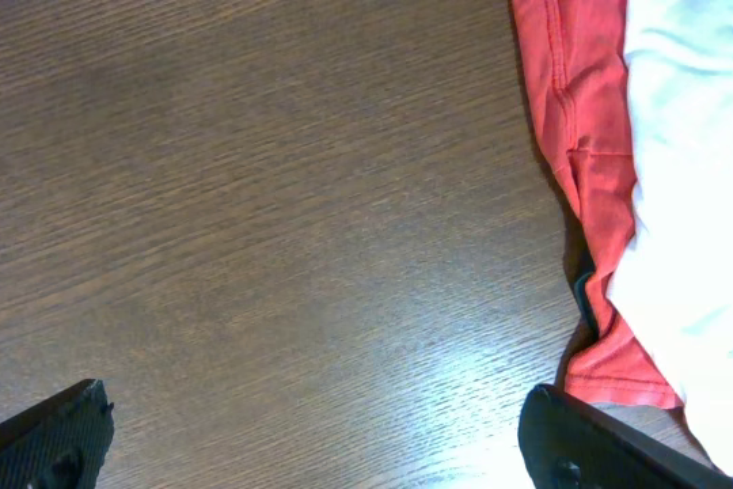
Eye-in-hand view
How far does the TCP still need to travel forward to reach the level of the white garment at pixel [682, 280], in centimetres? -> about 13.2 centimetres
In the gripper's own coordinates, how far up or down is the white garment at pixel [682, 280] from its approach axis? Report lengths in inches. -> down 1.7 inches
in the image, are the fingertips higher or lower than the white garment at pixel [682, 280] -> lower
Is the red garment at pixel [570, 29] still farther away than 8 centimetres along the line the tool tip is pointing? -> yes
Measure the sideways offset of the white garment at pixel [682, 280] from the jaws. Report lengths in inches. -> right 7.6 inches
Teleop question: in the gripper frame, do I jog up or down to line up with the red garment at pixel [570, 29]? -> up
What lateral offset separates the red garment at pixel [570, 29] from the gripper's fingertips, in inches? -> right 5.1 inches
